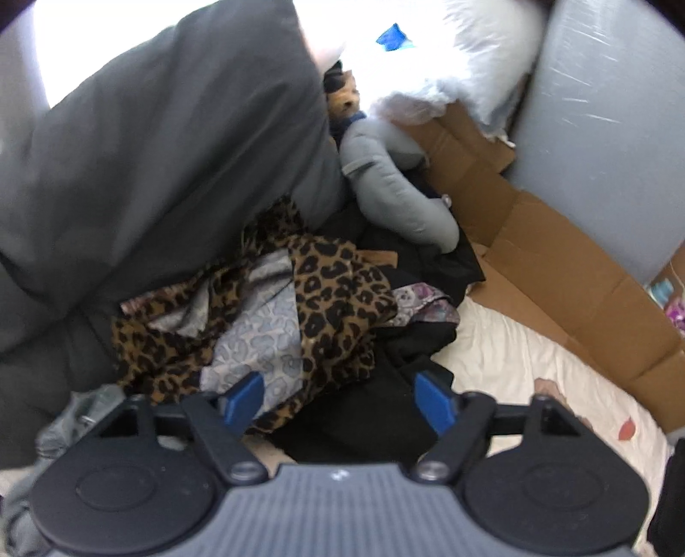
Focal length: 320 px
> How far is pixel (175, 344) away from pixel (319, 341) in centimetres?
approx 17.0 centimeters
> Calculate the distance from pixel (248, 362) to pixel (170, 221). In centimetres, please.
Close to 19.9 centimeters.
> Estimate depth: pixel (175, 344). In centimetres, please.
Close to 31.8 centimeters.
